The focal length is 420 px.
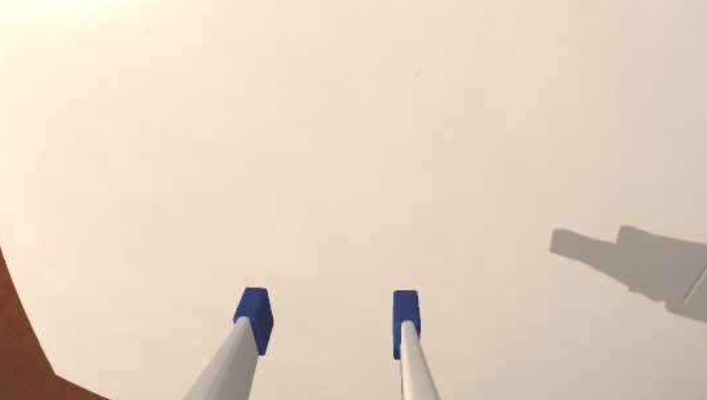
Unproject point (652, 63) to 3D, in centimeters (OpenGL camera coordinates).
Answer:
(16.3, 7.3, -18.1)

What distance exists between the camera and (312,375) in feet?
1.076

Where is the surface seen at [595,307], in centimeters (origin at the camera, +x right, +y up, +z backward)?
(17.4, -8.1, -26.6)

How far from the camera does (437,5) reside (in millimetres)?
185

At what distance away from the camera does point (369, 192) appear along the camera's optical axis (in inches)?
9.41

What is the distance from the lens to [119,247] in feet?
0.938

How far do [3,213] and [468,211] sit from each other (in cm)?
38.8

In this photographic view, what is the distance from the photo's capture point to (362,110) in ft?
0.708

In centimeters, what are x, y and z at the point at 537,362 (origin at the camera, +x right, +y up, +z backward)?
(14.4, -13.2, -29.9)

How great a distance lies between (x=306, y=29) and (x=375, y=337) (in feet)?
0.700

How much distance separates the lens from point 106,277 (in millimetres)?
305

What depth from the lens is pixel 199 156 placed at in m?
0.240

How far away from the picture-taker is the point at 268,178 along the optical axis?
242mm

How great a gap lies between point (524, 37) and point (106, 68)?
23.8 cm

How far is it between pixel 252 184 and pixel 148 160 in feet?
0.236

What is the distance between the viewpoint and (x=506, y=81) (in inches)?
7.85
